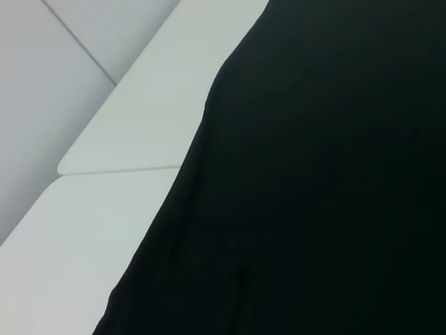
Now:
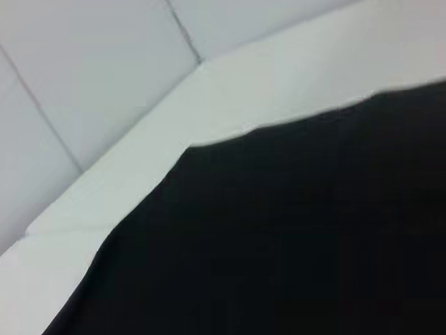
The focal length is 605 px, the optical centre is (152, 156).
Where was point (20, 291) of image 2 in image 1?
[66, 268]
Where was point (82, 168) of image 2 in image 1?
[115, 77]
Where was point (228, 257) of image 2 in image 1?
[395, 244]
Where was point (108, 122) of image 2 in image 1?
[138, 15]
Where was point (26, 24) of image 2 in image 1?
out of view
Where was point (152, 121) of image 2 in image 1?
[195, 7]
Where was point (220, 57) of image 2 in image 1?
out of view
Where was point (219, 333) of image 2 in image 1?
out of view
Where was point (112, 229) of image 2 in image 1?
[177, 175]
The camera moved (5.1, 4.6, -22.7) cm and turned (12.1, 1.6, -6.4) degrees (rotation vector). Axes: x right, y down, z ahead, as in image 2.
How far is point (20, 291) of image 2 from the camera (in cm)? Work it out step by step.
Match in image 1: (66, 268)
Lens distortion: small
Without the rotation = (66, 268) rotated by (-12.1, -1.6, 6.4) degrees = (22, 396)
Shift in y = 396 − 291 = 105 px
Pixels from centre = 396 − 156 = 240 px
Depth = (focal length × move down − pixels from centre × move ahead) / shift = (605 × 4.6 − 240 × (-22.7)) / 105 = (2783 − (-5448)) / 105 = 8231 / 105 = 78.4 cm
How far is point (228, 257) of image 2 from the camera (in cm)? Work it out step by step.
Match in image 1: (395, 244)
Lens distortion: small
Without the rotation = (395, 244) rotated by (-12.1, -1.6, 6.4) degrees = (370, 406)
Shift in y = 406 − 257 = 149 px
Pixels from centre = 406 − 156 = 250 px
Depth = (focal length × move down − pixels from centre × move ahead) / shift = (605 × 4.6 − 250 × (-22.7)) / 149 = (2783 − (-5675)) / 149 = 8458 / 149 = 56.8 cm
